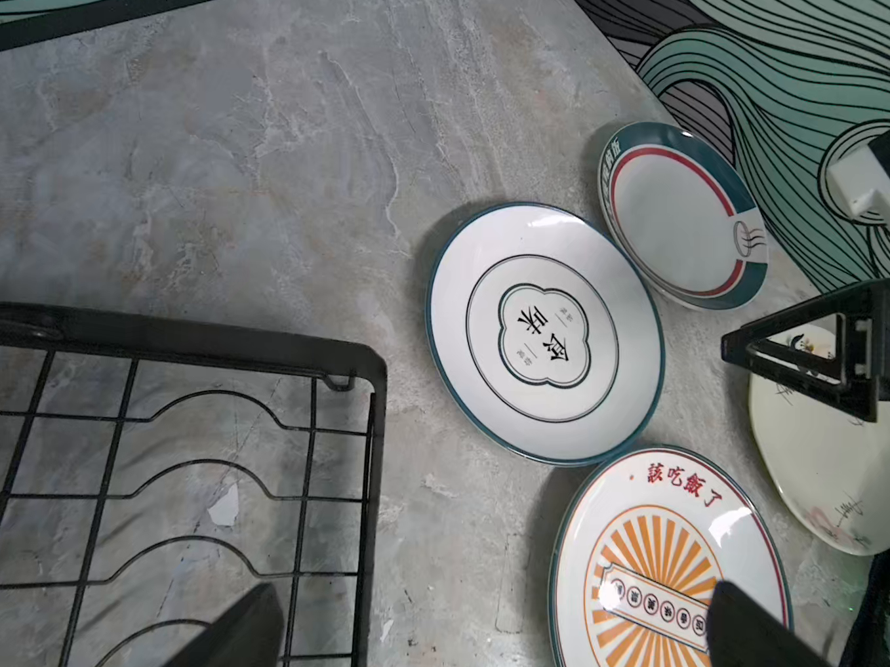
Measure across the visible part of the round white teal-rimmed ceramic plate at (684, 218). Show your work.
True size ≈ 20.0 cm
Edge pixels: (615, 133), (751, 297)
Apparent size = √((751 − 615)² + (297 − 133)²) = 213 px
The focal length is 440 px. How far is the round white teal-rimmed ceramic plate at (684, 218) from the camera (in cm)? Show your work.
Distance from the camera = focal length × true size / apparent size = 440 × 20.0 / 213 = 41.3 cm
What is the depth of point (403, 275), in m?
0.329
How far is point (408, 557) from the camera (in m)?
0.271
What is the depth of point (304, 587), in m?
0.243
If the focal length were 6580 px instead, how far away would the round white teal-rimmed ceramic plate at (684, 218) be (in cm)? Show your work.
Distance from the camera = focal length × true size / apparent size = 6580 × 20.0 / 213 = 617.8 cm
